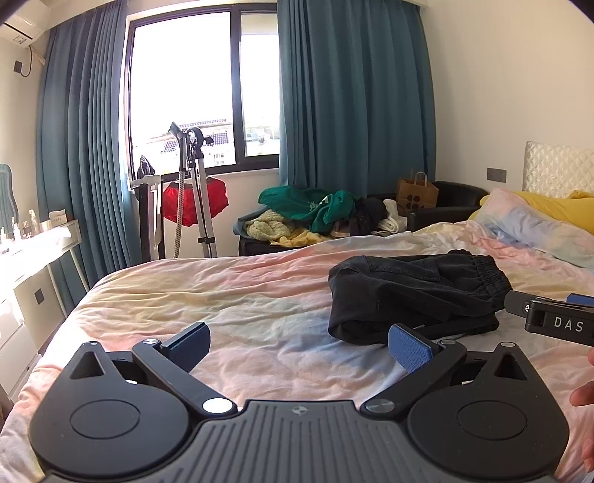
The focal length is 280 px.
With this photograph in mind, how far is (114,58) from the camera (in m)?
1.255

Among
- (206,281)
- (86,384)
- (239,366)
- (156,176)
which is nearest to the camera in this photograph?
(86,384)

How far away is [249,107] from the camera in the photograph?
181.2 cm

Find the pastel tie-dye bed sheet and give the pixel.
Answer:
(241,301)

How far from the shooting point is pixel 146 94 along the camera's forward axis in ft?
5.377

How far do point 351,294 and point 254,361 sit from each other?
19.1 cm

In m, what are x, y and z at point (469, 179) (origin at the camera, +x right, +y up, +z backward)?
(1.257, 0.592, -1.732)

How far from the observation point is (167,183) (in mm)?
1744

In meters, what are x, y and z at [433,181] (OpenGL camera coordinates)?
(1.058, 0.613, -1.980)

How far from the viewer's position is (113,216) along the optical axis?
158.1cm

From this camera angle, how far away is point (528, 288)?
0.536m

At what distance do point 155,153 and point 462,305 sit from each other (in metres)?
2.168

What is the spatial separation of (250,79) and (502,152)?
184.3 centimetres

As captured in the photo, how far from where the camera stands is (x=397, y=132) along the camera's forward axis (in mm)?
1921

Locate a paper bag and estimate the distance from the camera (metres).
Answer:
(418,191), 1.785 metres

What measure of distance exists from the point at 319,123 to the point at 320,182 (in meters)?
0.423

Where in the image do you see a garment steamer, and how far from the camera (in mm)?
(198, 192), 1383 mm

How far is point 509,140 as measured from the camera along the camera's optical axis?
49.47 inches

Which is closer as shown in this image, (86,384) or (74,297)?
(86,384)

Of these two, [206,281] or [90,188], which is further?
[90,188]
